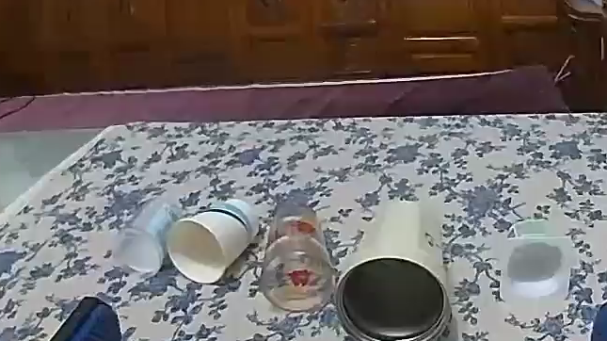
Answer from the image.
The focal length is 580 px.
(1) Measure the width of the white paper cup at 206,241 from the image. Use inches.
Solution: Probably around 2.4 in.
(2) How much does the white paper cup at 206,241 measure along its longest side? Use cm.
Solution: I make the white paper cup at 206,241 about 9.8 cm.
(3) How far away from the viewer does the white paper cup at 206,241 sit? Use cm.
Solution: 54.7 cm, roughly.
